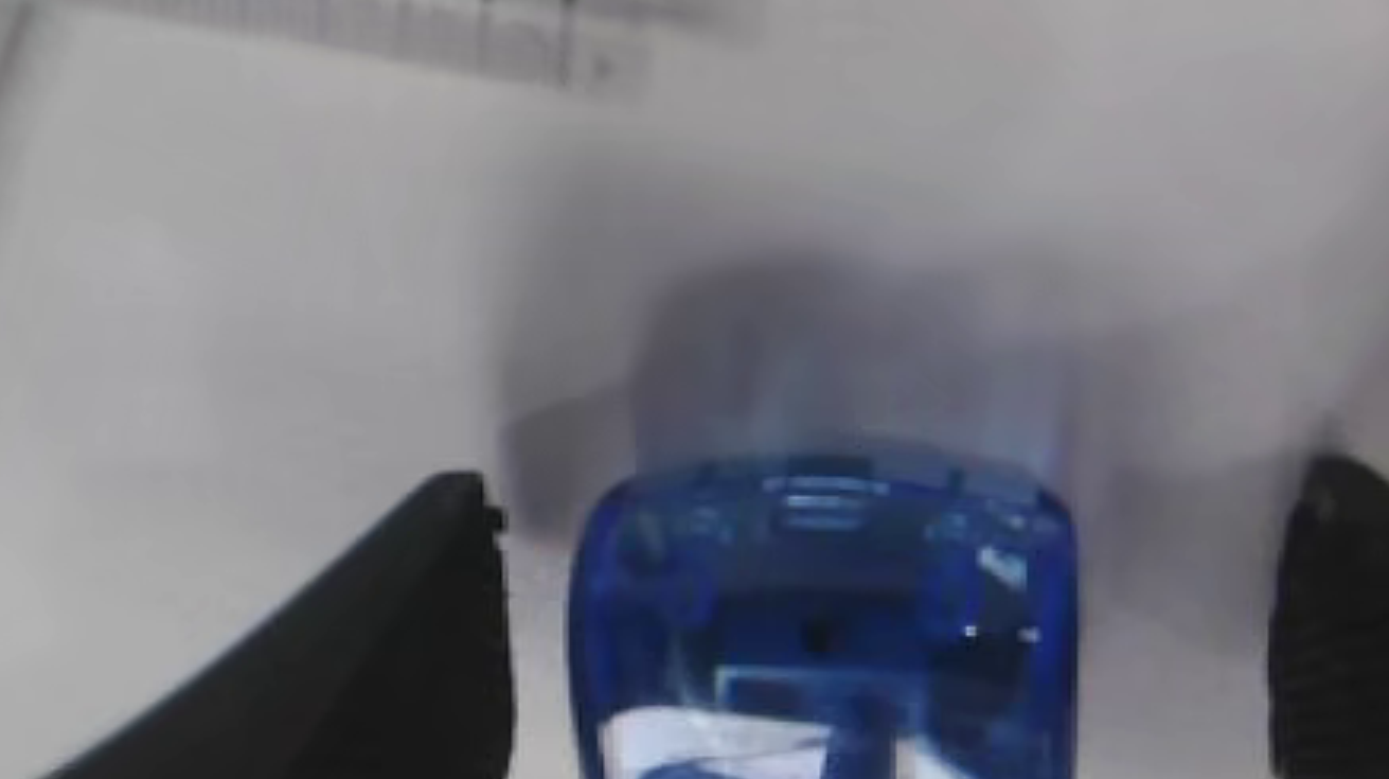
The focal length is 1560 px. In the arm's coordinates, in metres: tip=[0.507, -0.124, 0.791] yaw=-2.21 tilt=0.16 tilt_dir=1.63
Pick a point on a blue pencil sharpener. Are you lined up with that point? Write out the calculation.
Blue pencil sharpener: at (821, 643)
Where the gripper would land: (882, 513)
Offset right in the image ~ -0.002 m
Offset up in the image ~ 0.000 m
Image right, in the arm's axes = (cos(yaw), sin(yaw)) = (cos(-2.21), sin(-2.21)) = (-0.597, -0.803)
Image up, in the arm's axes = (-sin(yaw), cos(yaw)) = (0.803, -0.597)
Move = offset right * image right + offset up * image up = -0.002 * (-0.597, -0.803) + 0.000 * (0.803, -0.597) = (0.001, 0.002) m
Goal = tip + move = (0.507, -0.124) + (0.001, 0.002) = (0.508, -0.122) m
Length of the move = sqrt(0.001**2 + 0.002**2) = 0.002 m
Lined up (within 0.02 m)? 0.002 < 0.02, so yes
